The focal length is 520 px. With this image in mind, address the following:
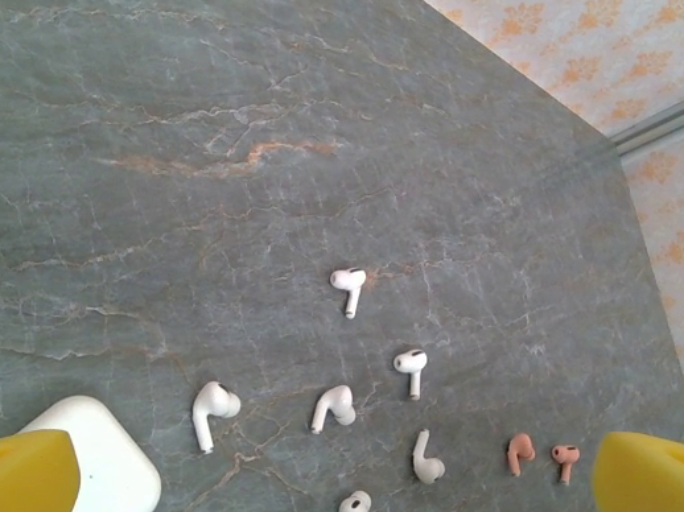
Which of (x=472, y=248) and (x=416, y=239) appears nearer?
(x=416, y=239)

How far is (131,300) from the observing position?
24.9 cm

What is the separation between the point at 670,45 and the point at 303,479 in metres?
0.726

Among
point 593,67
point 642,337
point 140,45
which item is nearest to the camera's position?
point 140,45

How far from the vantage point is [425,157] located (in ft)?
1.508

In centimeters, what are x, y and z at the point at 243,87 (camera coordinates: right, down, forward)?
(-6.6, -11.2, 34.5)

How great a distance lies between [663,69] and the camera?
72.5 centimetres

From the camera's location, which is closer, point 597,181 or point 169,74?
point 169,74

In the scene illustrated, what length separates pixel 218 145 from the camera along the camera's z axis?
31.5 centimetres

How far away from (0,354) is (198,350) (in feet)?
0.287

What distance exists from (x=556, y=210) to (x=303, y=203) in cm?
37.2

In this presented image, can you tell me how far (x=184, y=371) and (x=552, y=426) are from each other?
336 mm

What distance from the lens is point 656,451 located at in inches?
3.22

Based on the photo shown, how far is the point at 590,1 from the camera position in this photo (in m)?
0.615

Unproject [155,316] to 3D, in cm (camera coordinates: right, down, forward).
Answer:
(-9.3, 3.0, 25.4)

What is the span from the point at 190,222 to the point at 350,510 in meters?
0.179

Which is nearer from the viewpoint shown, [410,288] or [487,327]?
[410,288]

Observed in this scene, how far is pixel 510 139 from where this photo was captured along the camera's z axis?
58.5cm

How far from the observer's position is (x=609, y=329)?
23.10 inches

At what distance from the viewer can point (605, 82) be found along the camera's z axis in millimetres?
743

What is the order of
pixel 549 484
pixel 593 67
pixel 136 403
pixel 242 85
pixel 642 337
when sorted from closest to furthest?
pixel 136 403 → pixel 242 85 → pixel 549 484 → pixel 642 337 → pixel 593 67

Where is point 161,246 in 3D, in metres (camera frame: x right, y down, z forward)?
(-0.094, -0.005, 0.269)

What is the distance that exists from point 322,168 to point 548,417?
289 millimetres
